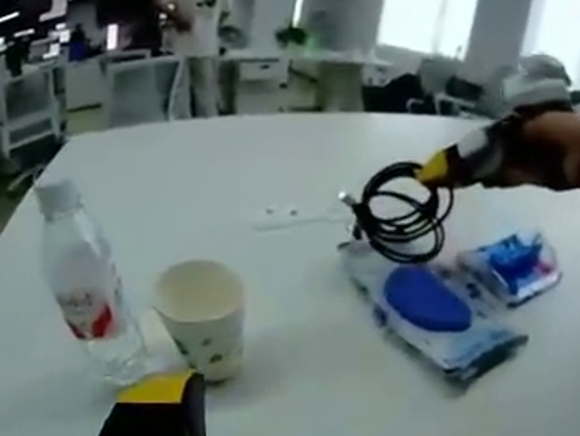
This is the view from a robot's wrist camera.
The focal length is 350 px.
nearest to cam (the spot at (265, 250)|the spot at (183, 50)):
the spot at (265, 250)
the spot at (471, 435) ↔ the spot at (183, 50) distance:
2.577 metres
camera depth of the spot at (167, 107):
1.604 metres
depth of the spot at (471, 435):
0.208 metres
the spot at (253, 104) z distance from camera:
2.996 metres
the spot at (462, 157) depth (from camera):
0.305 metres
